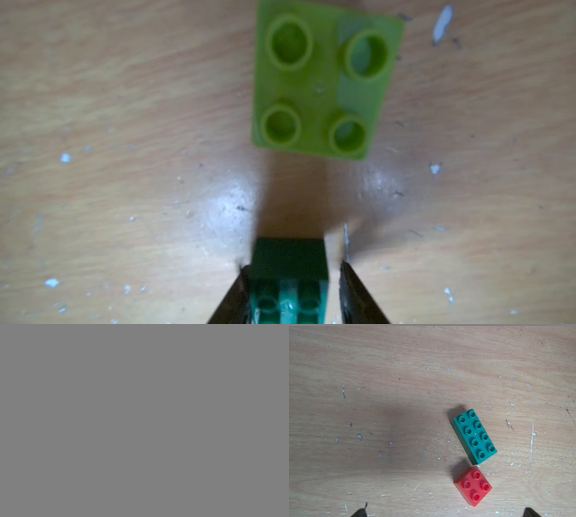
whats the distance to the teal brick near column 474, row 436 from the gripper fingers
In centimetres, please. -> 12.7 cm
